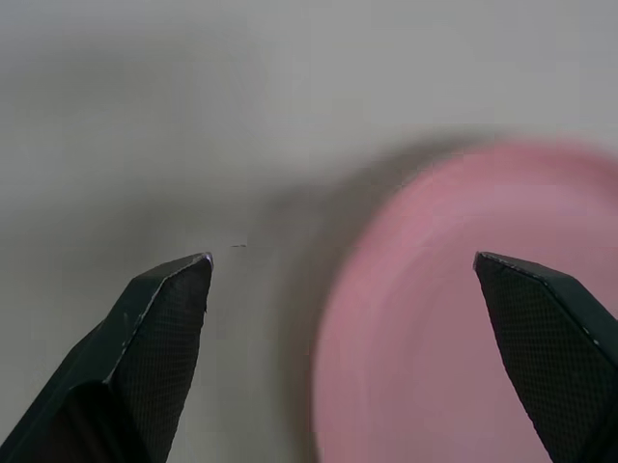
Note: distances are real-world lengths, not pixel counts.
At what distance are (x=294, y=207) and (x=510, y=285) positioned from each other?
0.295 ft

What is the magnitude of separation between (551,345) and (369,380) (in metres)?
0.077

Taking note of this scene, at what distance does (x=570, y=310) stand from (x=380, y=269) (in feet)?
0.266

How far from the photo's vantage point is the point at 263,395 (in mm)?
130

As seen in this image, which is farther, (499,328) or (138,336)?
(499,328)

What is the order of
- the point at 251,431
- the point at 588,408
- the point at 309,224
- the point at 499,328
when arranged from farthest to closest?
the point at 309,224
the point at 251,431
the point at 499,328
the point at 588,408

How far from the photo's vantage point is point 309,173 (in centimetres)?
16.1

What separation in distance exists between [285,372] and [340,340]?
23mm

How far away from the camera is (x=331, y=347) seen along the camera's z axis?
13.8 cm

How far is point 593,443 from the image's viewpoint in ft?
0.200

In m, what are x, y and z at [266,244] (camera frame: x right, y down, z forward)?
(-0.016, 0.004, 0.149)

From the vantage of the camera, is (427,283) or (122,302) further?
(427,283)

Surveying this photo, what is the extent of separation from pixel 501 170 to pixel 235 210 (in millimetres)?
111

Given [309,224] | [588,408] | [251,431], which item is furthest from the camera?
[309,224]

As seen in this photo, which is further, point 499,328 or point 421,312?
point 421,312

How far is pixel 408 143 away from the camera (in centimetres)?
16.9

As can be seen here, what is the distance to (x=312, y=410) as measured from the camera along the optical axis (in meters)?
0.132

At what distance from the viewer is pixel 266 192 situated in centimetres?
15.6

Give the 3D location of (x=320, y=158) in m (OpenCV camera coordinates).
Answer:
(0.005, -0.032, 0.163)

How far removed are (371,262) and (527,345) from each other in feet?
0.238

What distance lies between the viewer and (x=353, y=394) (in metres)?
0.136

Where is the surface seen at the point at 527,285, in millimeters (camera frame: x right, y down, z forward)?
(45, 11, 78)

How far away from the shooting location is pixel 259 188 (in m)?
0.157
